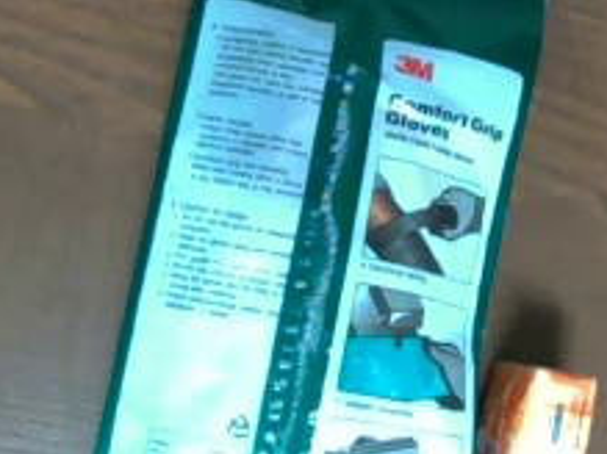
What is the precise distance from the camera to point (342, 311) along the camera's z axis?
0.323 metres

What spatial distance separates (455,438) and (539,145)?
0.135 meters

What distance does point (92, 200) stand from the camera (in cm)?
36.6

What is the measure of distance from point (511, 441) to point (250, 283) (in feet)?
0.358

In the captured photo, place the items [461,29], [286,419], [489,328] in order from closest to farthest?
[286,419], [461,29], [489,328]

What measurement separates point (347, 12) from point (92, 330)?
0.160 m

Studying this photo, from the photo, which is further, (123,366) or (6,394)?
(6,394)

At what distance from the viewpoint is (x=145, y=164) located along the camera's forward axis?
0.370 m

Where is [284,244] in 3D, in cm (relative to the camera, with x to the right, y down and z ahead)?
(-0.7, 0.6, 32.4)

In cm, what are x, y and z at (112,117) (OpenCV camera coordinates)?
(-7.8, -4.5, 37.0)

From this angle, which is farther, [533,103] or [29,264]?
[533,103]

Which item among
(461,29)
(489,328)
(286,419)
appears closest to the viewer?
(286,419)

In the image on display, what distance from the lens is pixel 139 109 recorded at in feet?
1.219

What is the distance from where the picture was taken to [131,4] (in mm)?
375

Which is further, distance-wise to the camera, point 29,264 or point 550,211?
point 550,211

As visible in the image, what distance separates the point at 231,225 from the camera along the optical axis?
32.5 cm

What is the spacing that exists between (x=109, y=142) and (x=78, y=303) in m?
0.066

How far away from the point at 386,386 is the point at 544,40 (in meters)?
0.173

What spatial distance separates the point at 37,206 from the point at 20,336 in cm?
5.2

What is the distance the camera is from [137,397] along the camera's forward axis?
0.321m

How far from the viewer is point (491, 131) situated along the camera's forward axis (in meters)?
0.347

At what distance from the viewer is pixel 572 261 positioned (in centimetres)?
38.4

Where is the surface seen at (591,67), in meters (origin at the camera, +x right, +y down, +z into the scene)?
(0.128, -0.071, 0.393)
